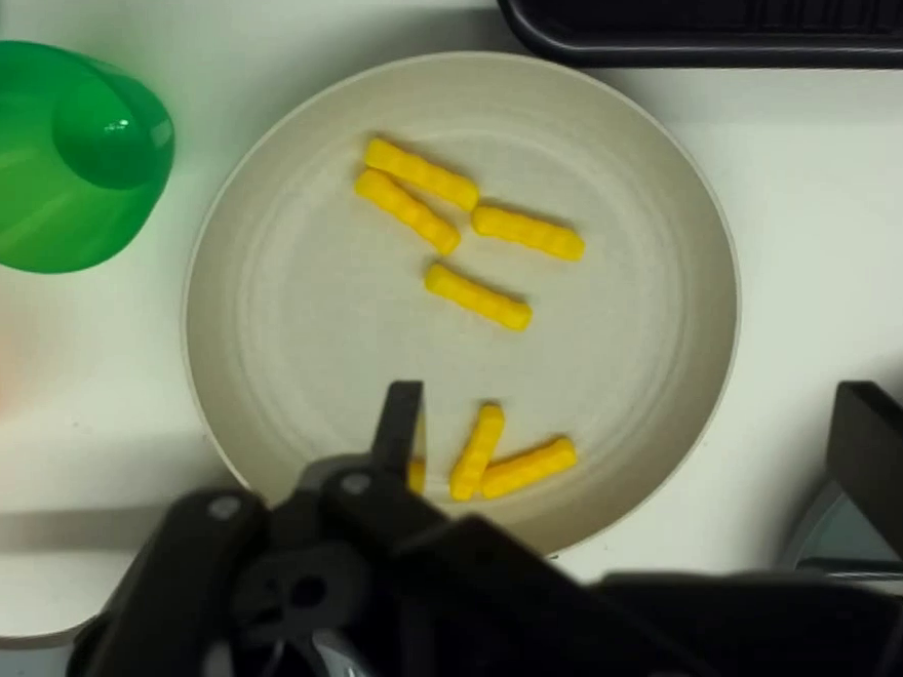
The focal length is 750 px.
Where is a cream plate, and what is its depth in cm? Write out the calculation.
Position in the image: (261, 278)
Opposite edges: (199, 237), (735, 346)
Size in the image = sqrt((735 - 199)^2 + (346 - 237)^2) = 547 px
True size ≈ 24.2 cm
Depth = focal length * true size / size in the image = 750 * 24.2 / 547 = 33.2 cm
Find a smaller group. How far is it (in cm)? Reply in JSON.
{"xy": [529, 466], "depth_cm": 37.9}
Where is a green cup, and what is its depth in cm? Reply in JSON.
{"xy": [13, 174], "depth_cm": 27.6}
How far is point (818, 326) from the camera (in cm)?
38.4
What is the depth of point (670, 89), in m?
0.33
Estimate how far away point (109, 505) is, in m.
0.38
